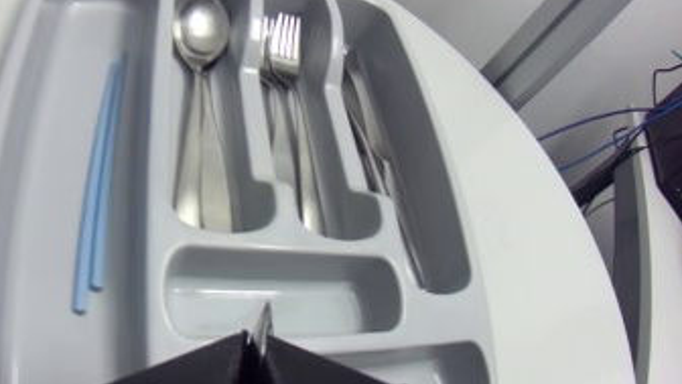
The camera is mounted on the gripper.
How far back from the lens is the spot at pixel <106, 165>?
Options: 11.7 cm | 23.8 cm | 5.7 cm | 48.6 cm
23.8 cm
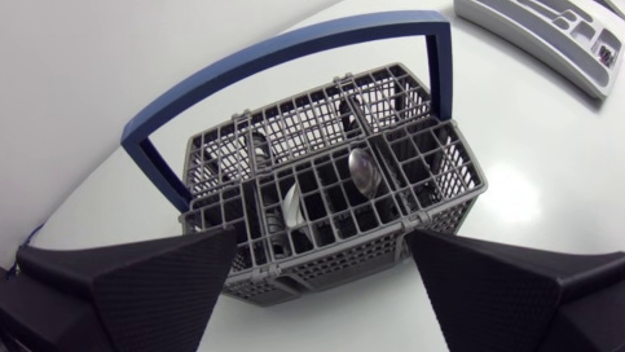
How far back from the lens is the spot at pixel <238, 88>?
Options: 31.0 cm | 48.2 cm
48.2 cm
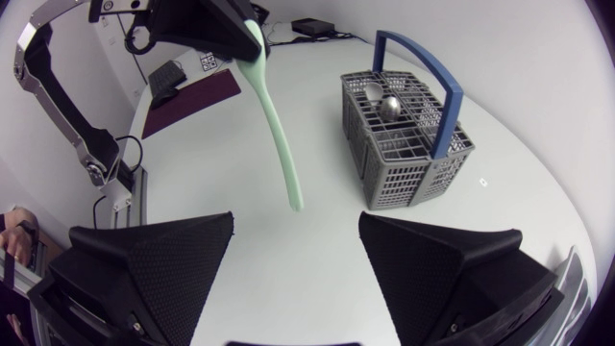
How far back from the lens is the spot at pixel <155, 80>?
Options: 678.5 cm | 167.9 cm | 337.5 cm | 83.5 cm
83.5 cm
